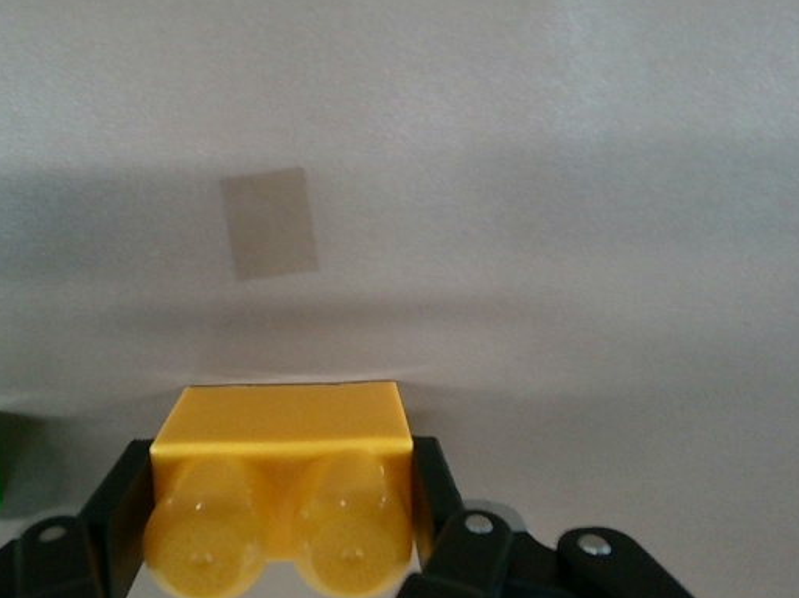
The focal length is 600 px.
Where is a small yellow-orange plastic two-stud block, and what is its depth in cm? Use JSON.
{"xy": [268, 471], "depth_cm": 14.0}
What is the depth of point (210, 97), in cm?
16.5
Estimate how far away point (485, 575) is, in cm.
9.4
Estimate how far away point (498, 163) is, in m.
0.169
